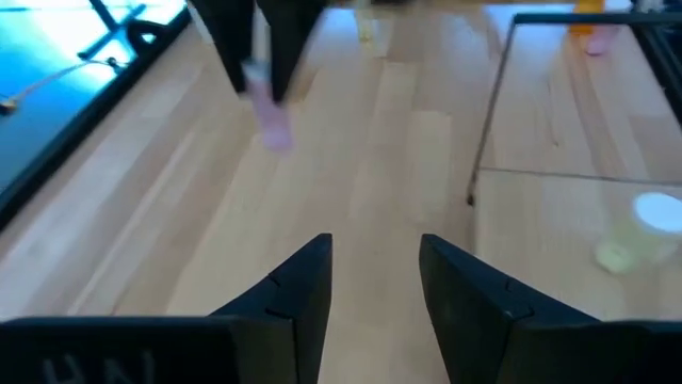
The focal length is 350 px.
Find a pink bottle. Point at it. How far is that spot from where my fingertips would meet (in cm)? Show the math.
Where the fingertips would meet: at (376, 255), depth: about 11.0 cm
Pink bottle: at (275, 130), depth: about 25.8 cm
Ahead = object depth - fingertip depth = 25.8 - 11.0 = 14.8 cm
Right of the fingertips: about -6.1 cm
Down from the fingertips: about -6.7 cm
Straight-line distance = sqrt(ahead^2 + right^2 + down^2) = sqrt(14.8^2 + (-6.1)^2 + (-6.7)^2) = 17.4 cm
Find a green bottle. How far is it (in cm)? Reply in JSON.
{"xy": [636, 232], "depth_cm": 19.8}
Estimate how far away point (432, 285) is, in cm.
9.4
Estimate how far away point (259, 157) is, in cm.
41.0
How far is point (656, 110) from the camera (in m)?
0.384
